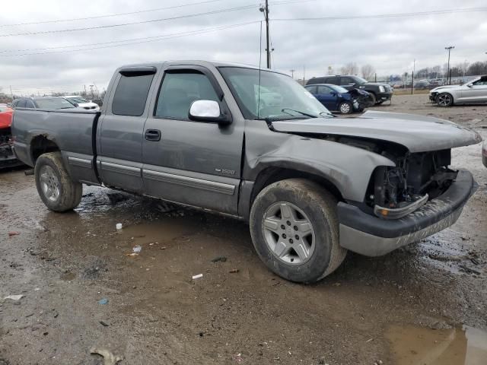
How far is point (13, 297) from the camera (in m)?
3.195
